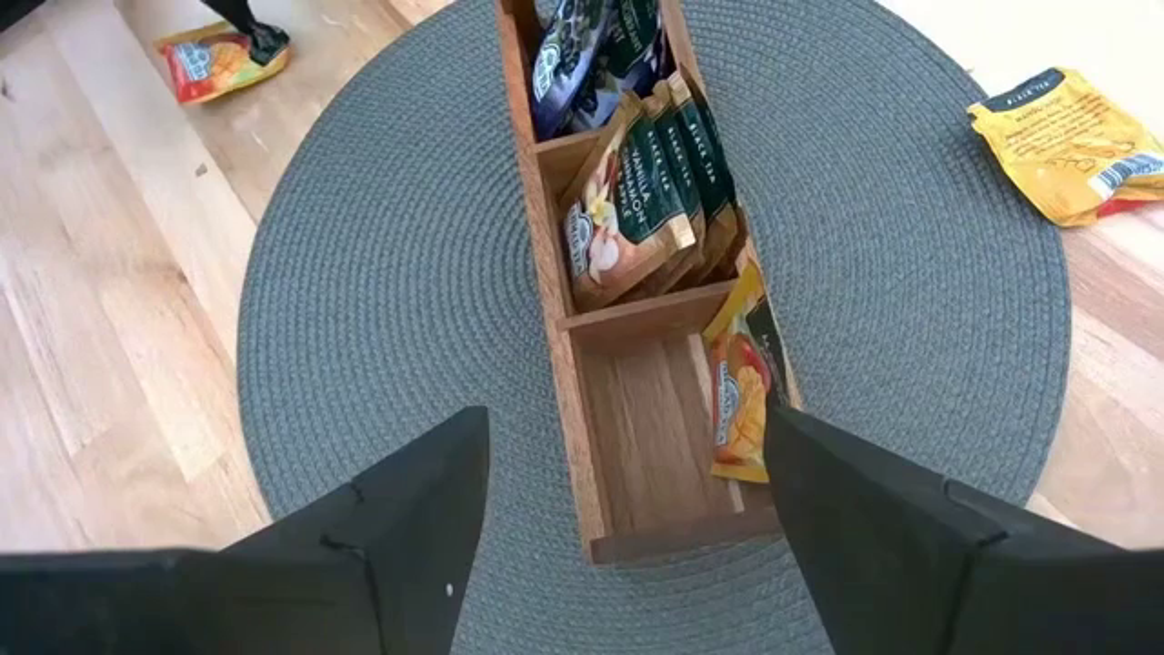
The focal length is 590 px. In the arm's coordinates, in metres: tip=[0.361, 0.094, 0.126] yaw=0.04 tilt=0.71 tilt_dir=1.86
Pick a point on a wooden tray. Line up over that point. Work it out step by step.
Wooden tray: at (657, 508)
Going straight down, the gripper lands at: (673, 483)
Gap right in the picture ≈ -0.006 m
Gap up in the picture ≈ -0.009 m
Picture right, in the arm's axes = (cos(yaw), sin(yaw)) = (cos(0.04), sin(0.04)) = (0.999, 0.040)
Picture up, in the arm's axes = (-sin(yaw), cos(yaw)) = (-0.040, 0.999)
Move = gap right × picture right + gap up × picture up = -0.006 × (0.999, 0.040) + (-0.009) × (-0.040, 0.999) = (-0.006, -0.009) m
Target = tip + move = (0.361, 0.094) + (-0.006, -0.009) = (0.355, 0.085) m
Length of the move = √((-0.006)² + (-0.009)²) = 0.011 m
Already lined up (within 0.02 m)? 0.011 < 0.02, so yes
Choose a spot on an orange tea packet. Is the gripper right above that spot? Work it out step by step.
Orange tea packet: at (741, 335)
Going straight down, the gripper lands at: (673, 483)
Gap right in the picture ≈ 0.028 m
Gap up in the picture ≈ 0.045 m
Picture right, in the arm's axes = (cos(yaw), sin(yaw)) = (cos(0.04), sin(0.04)) = (0.999, 0.040)
Picture up, in the arm's axes = (-sin(yaw), cos(yaw)) = (-0.040, 0.999)
Move = gap right × picture right + gap up × picture up = 0.028 × (0.999, 0.040) + 0.045 × (-0.040, 0.999) = (0.026, 0.046) m
Target = tip + move = (0.361, 0.094) + (0.026, 0.046) = (0.387, 0.140) m
Length of the move = √(0.026² + 0.046²) = 0.053 m
Lined up (within 0.02 m)? 0.053 ≥ 0.02, so no
